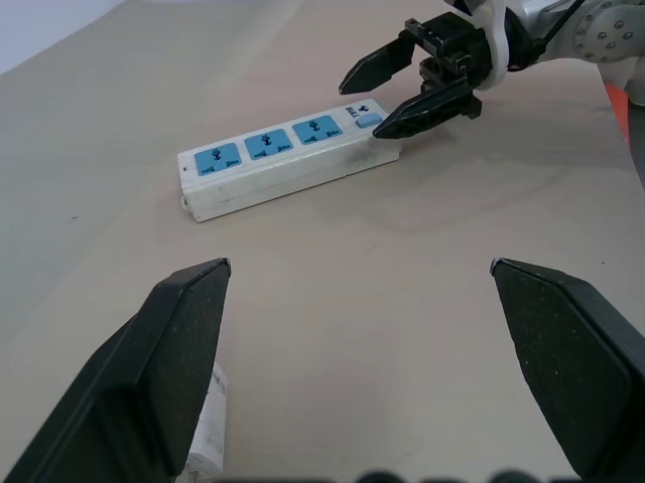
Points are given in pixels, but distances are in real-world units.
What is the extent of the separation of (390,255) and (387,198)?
0.183ft

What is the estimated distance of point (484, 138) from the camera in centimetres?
33.5

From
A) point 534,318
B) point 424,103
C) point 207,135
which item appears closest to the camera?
point 534,318

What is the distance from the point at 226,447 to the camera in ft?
0.627

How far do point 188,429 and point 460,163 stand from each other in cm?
29.5

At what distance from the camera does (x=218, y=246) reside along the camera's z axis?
287 mm

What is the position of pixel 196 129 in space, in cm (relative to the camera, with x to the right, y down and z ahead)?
(-12.7, -11.5, 40.0)

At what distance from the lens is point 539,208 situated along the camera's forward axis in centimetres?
27.5

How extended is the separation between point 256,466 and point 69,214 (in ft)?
0.867

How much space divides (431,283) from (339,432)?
0.103 metres

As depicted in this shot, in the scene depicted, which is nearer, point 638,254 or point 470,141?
point 638,254

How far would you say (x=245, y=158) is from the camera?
305 millimetres

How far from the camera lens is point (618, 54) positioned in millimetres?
293

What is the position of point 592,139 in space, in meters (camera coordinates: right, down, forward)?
(0.220, -0.085, 0.320)

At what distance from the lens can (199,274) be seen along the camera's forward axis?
3.39 inches

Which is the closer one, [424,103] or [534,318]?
[534,318]

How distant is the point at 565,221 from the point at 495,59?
12.6 cm

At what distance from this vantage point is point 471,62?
28.4 centimetres

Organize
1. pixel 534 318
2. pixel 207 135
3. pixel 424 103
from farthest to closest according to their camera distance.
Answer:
pixel 207 135 → pixel 424 103 → pixel 534 318

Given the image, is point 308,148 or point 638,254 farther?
point 308,148

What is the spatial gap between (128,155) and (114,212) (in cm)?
8.3

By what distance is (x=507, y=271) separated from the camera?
96 millimetres

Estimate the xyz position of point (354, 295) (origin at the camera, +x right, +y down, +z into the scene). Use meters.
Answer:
(0.020, 0.032, 0.244)
